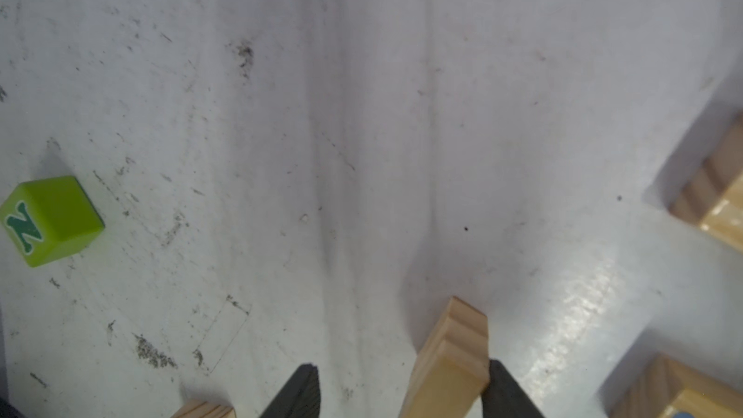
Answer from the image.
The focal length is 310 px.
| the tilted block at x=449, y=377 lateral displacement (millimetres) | right by 14 |
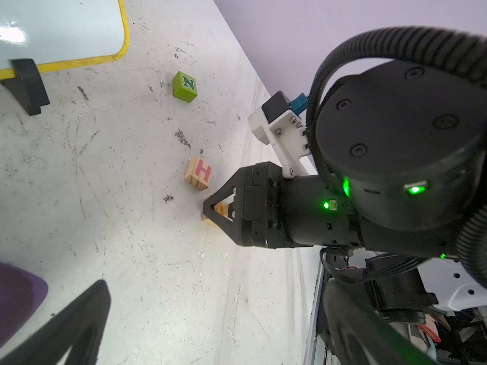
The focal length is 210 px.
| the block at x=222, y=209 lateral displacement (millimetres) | right by 3 |
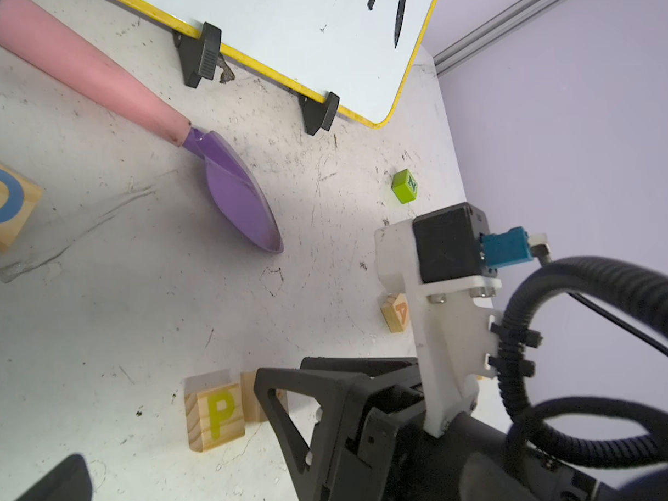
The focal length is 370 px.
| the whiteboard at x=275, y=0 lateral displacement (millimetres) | left by 3 |
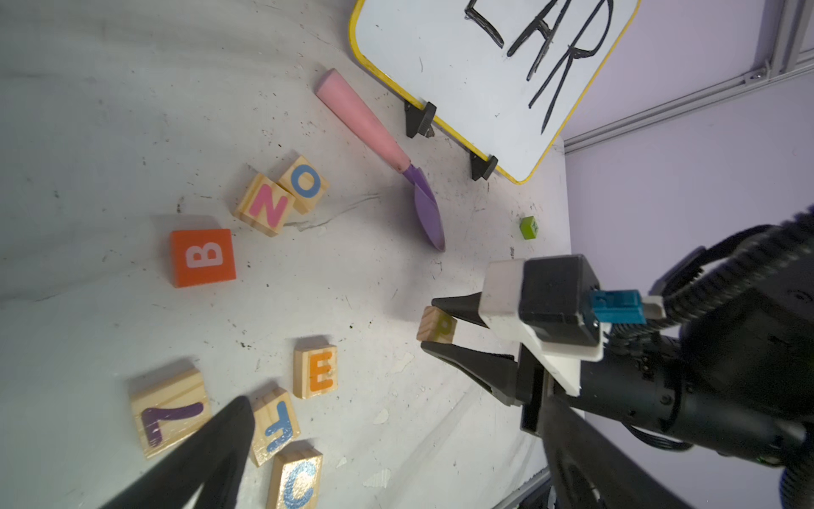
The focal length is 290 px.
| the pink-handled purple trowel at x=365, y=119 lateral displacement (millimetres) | left by 31 |
